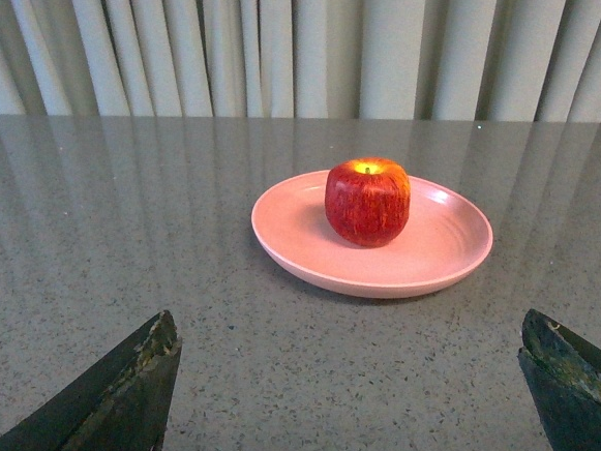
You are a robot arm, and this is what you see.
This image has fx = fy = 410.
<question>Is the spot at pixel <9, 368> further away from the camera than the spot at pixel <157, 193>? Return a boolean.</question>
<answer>false</answer>
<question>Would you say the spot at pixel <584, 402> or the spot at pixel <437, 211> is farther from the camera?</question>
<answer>the spot at pixel <437, 211></answer>
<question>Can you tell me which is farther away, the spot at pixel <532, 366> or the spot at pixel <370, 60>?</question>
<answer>the spot at pixel <370, 60></answer>
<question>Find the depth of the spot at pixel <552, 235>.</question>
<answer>37.8 cm</answer>
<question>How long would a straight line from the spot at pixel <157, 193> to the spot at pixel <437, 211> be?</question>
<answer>28.8 cm</answer>
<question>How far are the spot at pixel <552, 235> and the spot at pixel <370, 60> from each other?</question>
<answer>43.3 cm</answer>
